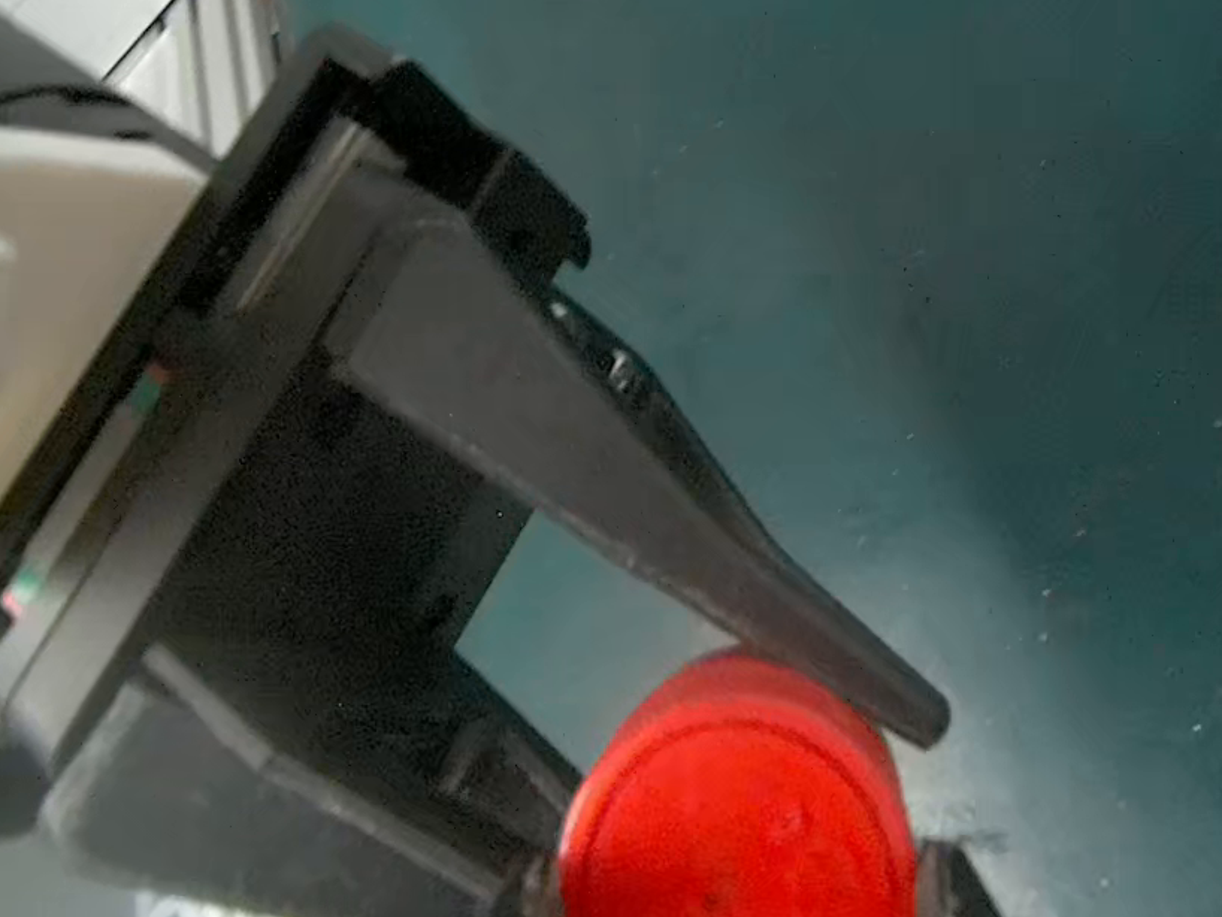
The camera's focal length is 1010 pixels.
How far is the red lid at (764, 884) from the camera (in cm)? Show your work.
True size ≈ 3.0 cm
Edges: (562, 884), (913, 884)
Size in pixels = 913 - 562 = 351 px
Depth = focal length * true size / size in pixels = 1010 * 3.0 / 351 = 8.6 cm
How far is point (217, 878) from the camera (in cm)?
11.4
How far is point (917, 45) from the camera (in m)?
0.305
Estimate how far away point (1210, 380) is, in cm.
23.5
